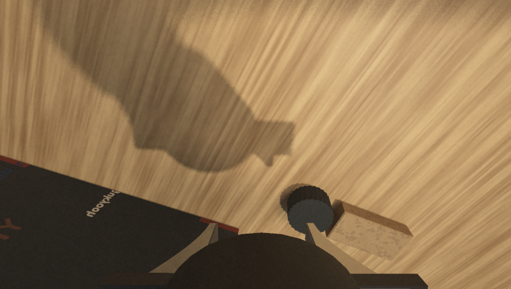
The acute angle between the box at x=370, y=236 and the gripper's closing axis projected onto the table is 21°.
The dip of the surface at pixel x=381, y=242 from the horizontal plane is 0°.
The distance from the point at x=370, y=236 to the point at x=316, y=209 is 46 mm.
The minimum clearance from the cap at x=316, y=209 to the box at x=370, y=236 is 5 mm.
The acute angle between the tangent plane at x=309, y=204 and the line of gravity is 90°.
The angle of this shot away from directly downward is 26°.
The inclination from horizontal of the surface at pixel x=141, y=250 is 90°.
